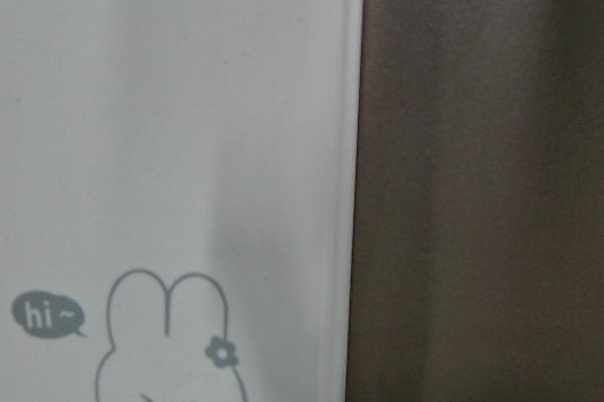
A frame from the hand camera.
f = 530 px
[request] If the rabbit drawing at pixel (168,378) swapped spots with whatever lies at the centre of the frame, would the rabbit drawing at pixel (168,378) head right or left?
[reply] Right
[request] If you walked around to the far side and faced the camera, would the dark speech bubble at pixel (48,314) be on your left or right relative to the rabbit drawing at pixel (168,378)?
[reply] Right
[request] Turn the image a quarter turn counterclockwise. Which of the dark speech bubble at pixel (48,314) or the rabbit drawing at pixel (168,378) would then be further left?
[reply] The dark speech bubble
